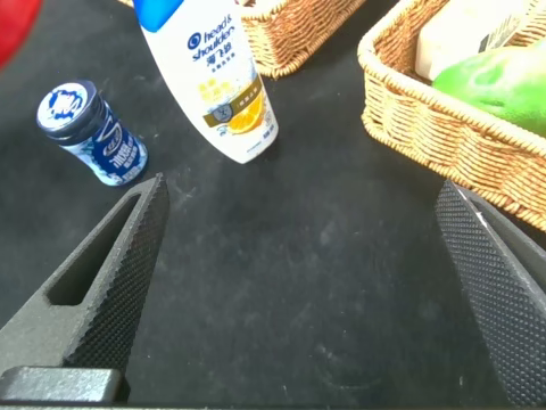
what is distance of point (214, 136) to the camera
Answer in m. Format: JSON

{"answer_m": 0.270}

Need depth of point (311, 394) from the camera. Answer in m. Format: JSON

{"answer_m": 0.216}

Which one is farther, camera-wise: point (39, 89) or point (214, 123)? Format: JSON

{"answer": "point (39, 89)"}

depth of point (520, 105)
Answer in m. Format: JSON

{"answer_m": 0.196}

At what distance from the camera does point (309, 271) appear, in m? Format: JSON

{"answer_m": 0.248}

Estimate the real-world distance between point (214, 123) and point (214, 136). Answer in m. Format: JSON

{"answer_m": 0.013}

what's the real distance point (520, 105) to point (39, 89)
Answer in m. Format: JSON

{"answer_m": 0.472}

